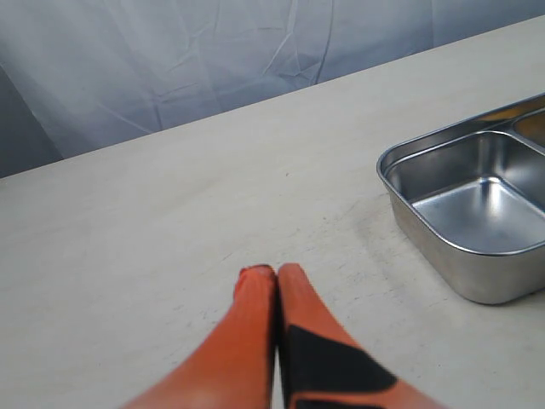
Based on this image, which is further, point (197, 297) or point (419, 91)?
point (419, 91)

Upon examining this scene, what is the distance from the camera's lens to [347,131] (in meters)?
0.547

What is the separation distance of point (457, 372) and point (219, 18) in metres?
0.592

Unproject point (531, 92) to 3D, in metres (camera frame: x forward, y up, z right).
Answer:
(0.520, 0.114, 0.319)

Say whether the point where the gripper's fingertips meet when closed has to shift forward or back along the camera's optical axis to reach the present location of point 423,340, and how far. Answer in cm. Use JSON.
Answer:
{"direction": "forward", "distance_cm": 17.0}

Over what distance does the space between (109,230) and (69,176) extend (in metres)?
0.194

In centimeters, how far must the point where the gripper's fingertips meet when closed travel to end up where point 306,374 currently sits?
5.3

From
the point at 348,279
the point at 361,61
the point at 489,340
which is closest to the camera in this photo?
the point at 489,340

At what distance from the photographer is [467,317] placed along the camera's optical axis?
0.296 meters

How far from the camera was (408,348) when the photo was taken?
0.288m

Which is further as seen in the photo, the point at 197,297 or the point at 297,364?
the point at 197,297

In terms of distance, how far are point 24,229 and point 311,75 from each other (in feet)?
1.671

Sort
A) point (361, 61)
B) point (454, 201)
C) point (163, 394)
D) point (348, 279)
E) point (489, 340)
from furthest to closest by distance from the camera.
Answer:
point (361, 61), point (454, 201), point (348, 279), point (489, 340), point (163, 394)

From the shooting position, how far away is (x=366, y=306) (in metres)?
0.323

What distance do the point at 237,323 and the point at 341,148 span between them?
447 millimetres

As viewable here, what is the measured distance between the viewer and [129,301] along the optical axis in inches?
15.31

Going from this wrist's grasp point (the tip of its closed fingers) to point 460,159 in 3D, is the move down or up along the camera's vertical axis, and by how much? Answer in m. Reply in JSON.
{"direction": "up", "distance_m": 0.056}

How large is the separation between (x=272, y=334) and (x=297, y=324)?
13mm

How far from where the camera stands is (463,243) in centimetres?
35.1

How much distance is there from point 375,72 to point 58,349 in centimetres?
57.3

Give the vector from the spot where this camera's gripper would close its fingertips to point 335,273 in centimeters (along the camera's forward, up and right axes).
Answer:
(23.6, -4.3, 5.2)

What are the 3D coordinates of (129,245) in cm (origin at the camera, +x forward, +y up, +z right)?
(45.7, -6.6, -15.5)

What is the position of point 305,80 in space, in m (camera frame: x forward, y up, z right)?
(0.757, 0.189, 0.061)

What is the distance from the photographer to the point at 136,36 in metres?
0.664

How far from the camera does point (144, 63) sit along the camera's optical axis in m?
0.689

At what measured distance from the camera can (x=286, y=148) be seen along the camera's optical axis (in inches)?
21.57

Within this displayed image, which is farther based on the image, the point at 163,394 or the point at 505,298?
the point at 505,298
